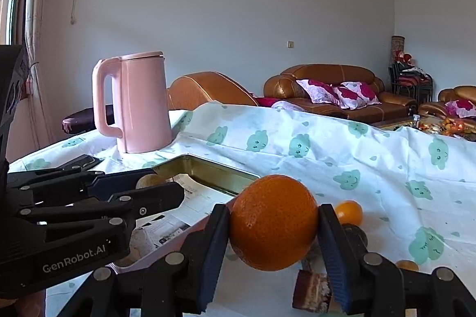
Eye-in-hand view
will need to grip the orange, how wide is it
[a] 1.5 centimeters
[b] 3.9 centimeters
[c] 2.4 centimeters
[b] 3.9 centimeters
